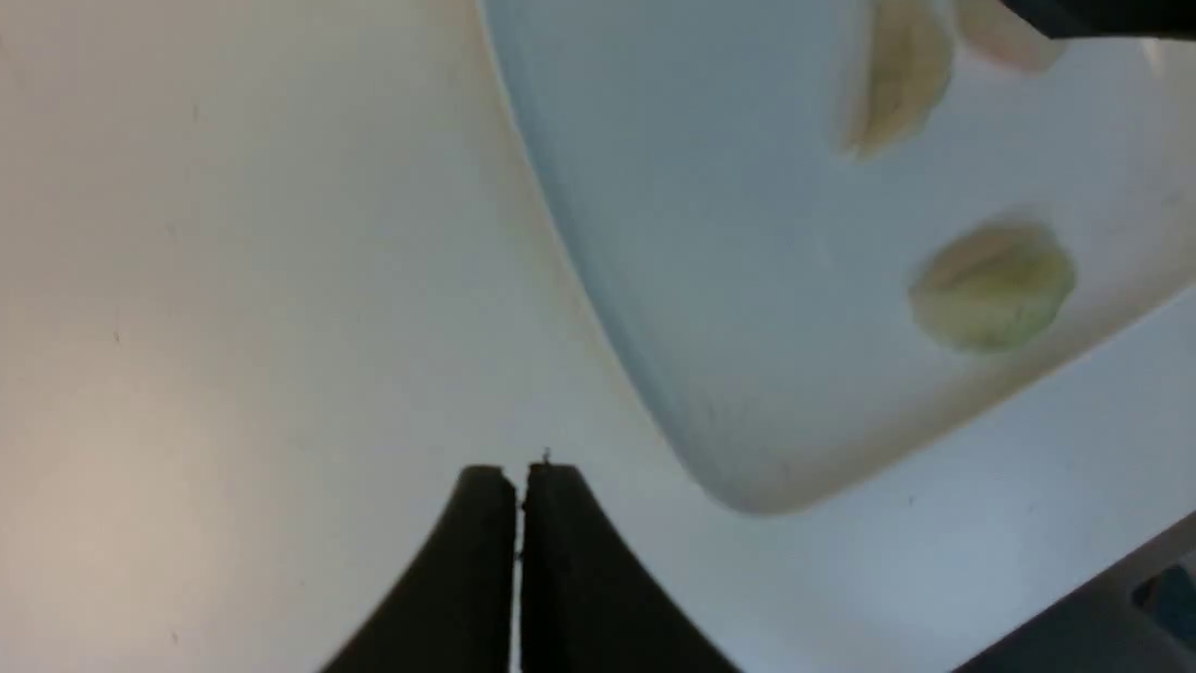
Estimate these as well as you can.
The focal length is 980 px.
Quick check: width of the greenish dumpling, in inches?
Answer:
Looks like 2.2 inches.
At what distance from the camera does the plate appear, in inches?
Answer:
Somewhere near 13.1 inches.
